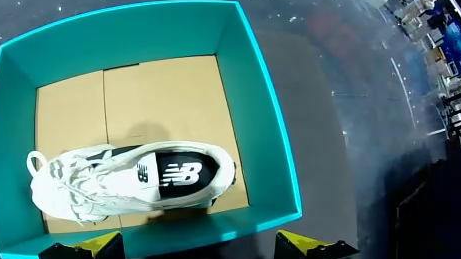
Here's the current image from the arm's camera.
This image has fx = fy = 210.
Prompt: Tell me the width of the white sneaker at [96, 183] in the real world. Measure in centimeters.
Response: 7.4

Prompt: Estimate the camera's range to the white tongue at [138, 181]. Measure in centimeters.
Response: 22.2

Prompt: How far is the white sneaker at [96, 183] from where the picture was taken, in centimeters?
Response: 23.0

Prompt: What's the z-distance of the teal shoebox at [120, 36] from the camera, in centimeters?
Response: 26.4

